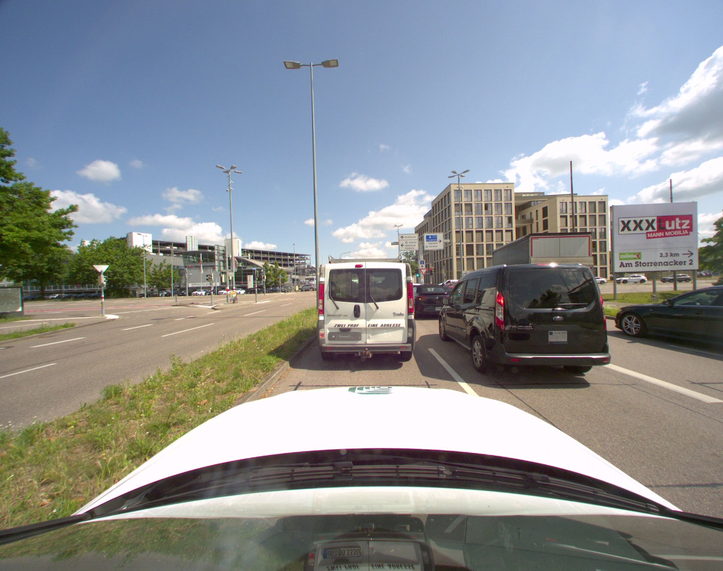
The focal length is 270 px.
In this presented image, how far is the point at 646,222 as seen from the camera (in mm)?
17044

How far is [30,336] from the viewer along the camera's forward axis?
406 inches

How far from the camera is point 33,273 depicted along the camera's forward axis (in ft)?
170

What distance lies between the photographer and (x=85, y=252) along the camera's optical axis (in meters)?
49.4

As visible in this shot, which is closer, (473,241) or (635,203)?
(635,203)

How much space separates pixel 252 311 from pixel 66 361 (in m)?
11.3

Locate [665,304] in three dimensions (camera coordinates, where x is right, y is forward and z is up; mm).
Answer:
(7479, 6779, -512)

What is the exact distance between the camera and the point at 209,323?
489 inches

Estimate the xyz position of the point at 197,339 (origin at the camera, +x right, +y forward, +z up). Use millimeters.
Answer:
(-5142, 8213, -1668)

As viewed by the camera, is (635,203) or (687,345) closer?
(687,345)

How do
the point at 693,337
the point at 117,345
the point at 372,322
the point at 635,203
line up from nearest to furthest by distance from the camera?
the point at 372,322 < the point at 693,337 < the point at 117,345 < the point at 635,203

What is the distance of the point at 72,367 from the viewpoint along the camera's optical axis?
566 centimetres

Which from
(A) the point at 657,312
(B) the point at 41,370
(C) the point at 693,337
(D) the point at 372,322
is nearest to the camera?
(D) the point at 372,322

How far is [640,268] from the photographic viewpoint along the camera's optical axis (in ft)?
56.1

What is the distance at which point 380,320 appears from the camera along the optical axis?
4.99 metres

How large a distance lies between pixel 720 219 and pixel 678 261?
12589mm

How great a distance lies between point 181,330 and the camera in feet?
34.1

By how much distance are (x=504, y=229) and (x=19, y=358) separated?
79.8m

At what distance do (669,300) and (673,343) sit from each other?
103cm

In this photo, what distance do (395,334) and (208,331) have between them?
25.8ft

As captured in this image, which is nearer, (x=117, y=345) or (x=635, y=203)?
(x=117, y=345)

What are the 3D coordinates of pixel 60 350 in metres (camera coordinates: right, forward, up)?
(-8.81, 7.80, -1.88)

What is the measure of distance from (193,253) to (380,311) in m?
83.5
